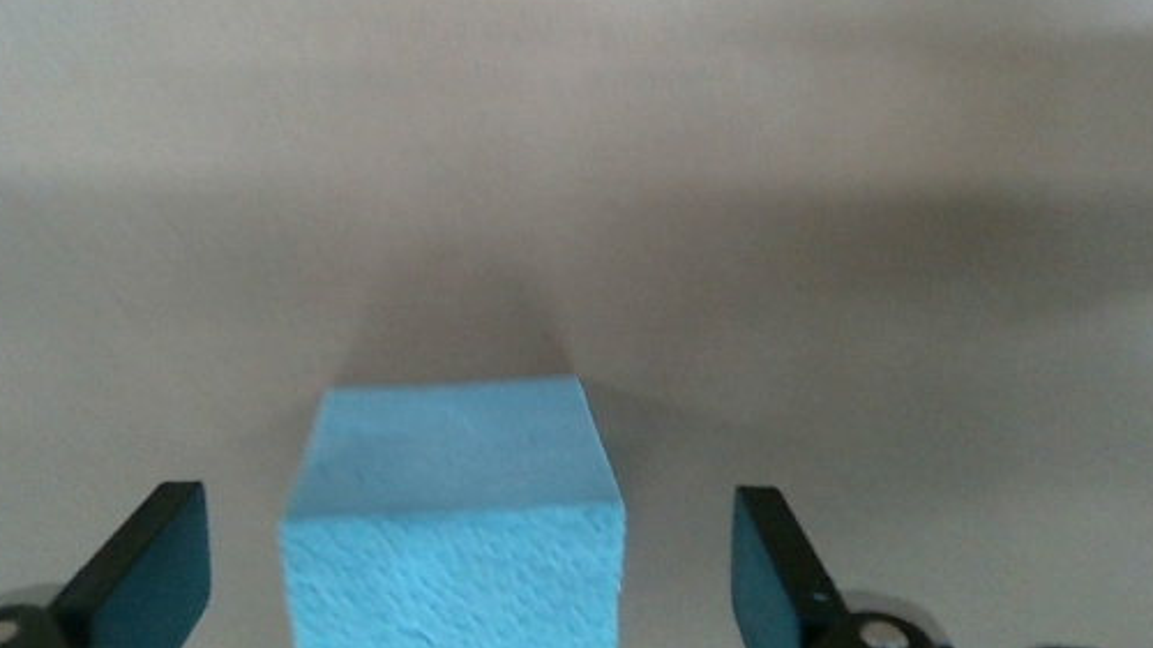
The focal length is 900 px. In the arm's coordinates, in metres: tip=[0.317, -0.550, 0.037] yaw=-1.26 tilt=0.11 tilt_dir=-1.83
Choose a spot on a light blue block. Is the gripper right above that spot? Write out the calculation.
Light blue block: at (450, 561)
Going straight down, the gripper lands at: (470, 536)
Offset right in the picture ≈ -0.004 m
Offset up in the picture ≈ 0.005 m, ignoring height (the point only appears below the landing spot because of the viewpoint)
Picture right, in the arm's axes = (cos(yaw), sin(yaw)) = (cos(-1.26), sin(-1.26)) = (0.306, -0.952)
Picture up, in the arm's axes = (-sin(yaw), cos(yaw)) = (0.952, 0.306)
Move = offset right × picture right + offset up × picture up = -0.004 × (0.306, -0.952) + 0.005 × (0.952, 0.306) = (0.004, 0.005) m
New position = tip + move = (0.317, -0.550) + (0.004, 0.005) = (0.321, -0.545) m
Length of the move = √(0.004² + 0.005²) = 0.006 m
Lined up (within 0.02 m)? 0.006 < 0.02, so yes
